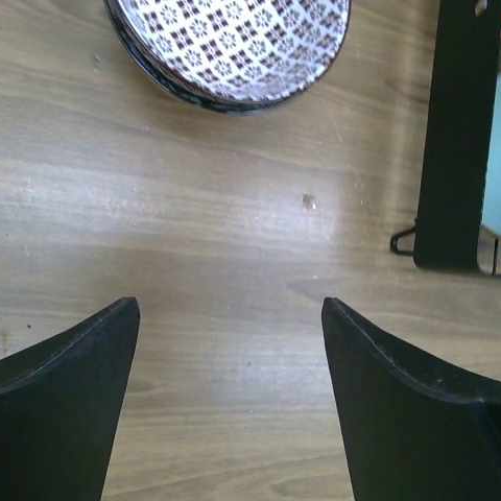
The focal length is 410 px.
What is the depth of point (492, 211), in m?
0.268
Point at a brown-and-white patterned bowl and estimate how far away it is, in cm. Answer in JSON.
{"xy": [236, 56], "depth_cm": 22.7}
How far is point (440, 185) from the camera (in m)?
0.247
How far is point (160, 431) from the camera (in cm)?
24.6
